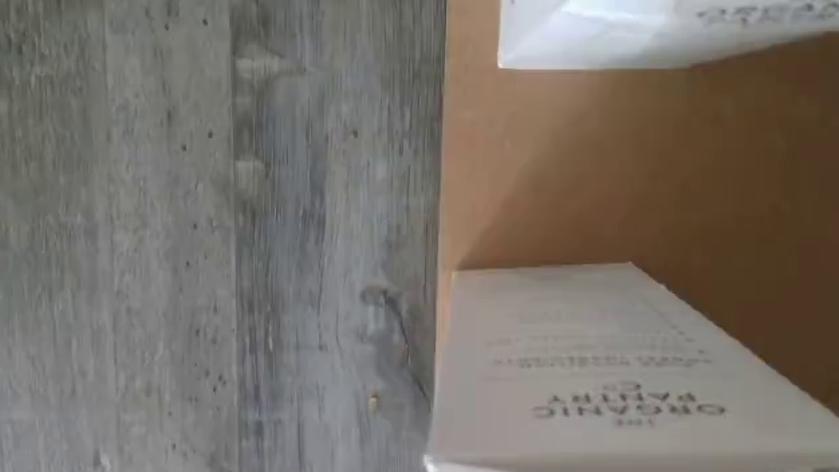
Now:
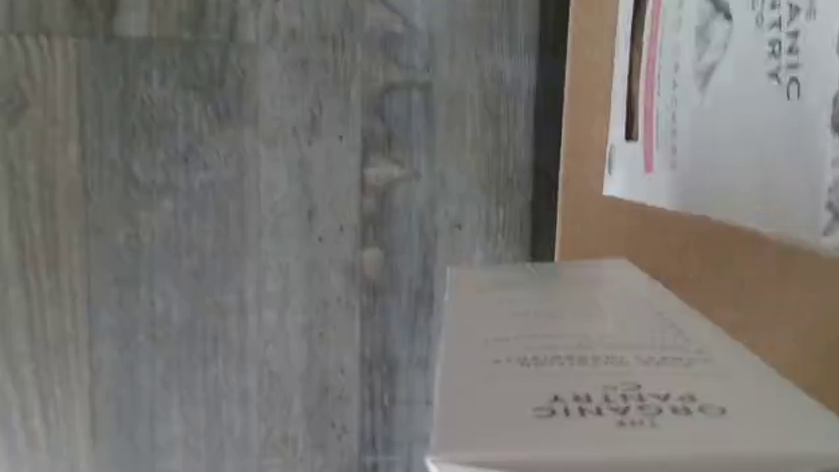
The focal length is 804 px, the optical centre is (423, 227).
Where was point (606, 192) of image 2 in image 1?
[503, 63]
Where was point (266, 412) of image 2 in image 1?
[125, 356]
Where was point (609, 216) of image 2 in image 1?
[507, 96]
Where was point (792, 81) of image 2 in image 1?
out of view
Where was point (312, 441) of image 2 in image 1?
[182, 392]
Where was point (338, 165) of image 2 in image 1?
[203, 55]
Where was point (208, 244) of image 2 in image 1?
[49, 152]
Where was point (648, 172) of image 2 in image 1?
[513, 2]
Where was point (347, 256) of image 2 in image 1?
[218, 168]
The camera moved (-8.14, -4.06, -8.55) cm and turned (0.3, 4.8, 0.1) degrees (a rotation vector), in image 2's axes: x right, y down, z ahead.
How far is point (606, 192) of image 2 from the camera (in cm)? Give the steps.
In image 1: (503, 63)
Lens distortion: small
Corrected for the turn = (503, 63) rotated by (-0.3, -4.8, -0.1) degrees = (435, 68)
Disparity in x = 435 - 606 = -171 px
Pixels from centre = 435 - 423 = 12 px
Depth = (focal length * move right - pixels from centre * move ahead) / disparity = (804 * (-8.14) - 12 * (-8.55)) / (-171) = (-6544.56 - (-102.6)) / (-171) = -6441.96 / (-171) = 37.7 cm
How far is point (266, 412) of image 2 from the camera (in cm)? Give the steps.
In image 1: (125, 356)
Lens distortion: small
Corrected for the turn = (125, 356) rotated by (-0.3, -4.8, -0.1) degrees = (46, 366)
Disparity in x = 46 - 266 = -220 px
Pixels from centre = 46 - 423 = -377 px
Depth = (focal length * move right - pixels from centre * move ahead) / disparity = (804 * (-8.14) - (-377) * (-8.55)) / (-220) = (-6544.56 - 3223.35) / (-220) = -9767.91 / (-220) = 44.4 cm
